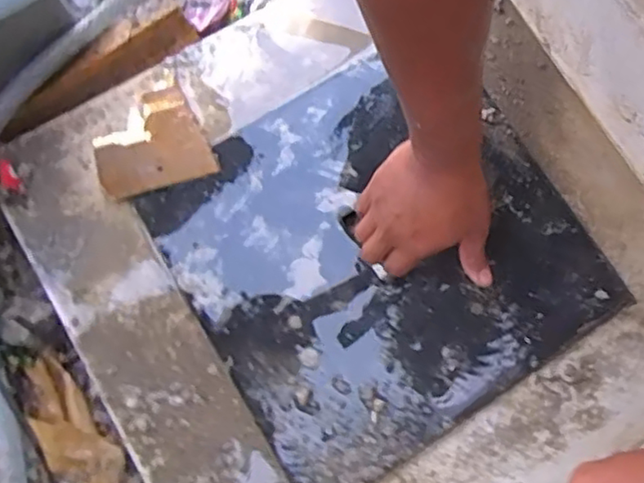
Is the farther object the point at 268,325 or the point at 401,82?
the point at 268,325

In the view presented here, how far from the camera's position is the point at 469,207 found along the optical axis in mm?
475

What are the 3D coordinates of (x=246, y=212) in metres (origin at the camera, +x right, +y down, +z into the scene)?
(-0.064, -0.027, 0.614)

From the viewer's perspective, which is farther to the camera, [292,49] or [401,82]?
[292,49]

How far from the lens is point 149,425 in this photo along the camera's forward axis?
594mm

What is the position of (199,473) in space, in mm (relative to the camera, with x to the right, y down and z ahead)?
(-97, 197, 576)

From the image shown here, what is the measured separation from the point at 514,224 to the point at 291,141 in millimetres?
226

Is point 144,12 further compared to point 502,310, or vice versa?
point 144,12

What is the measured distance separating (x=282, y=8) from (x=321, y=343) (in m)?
0.341

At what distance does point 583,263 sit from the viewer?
544 mm

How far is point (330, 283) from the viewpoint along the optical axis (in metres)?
0.586

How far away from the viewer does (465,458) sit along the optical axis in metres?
0.536

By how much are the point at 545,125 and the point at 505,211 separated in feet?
0.320

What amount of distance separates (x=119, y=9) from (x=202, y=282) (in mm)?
324

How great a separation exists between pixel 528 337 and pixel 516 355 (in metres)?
0.020

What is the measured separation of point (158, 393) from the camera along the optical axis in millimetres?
598

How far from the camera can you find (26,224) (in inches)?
25.82

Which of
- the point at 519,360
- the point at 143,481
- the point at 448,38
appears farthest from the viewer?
the point at 143,481

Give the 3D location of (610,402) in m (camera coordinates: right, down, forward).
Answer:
(0.255, 0.143, 0.521)

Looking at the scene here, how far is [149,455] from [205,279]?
155mm

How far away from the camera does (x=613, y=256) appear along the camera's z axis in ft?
1.785

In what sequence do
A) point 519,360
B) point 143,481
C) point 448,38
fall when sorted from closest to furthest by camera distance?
point 448,38 < point 519,360 < point 143,481

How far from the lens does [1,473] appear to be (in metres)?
0.620
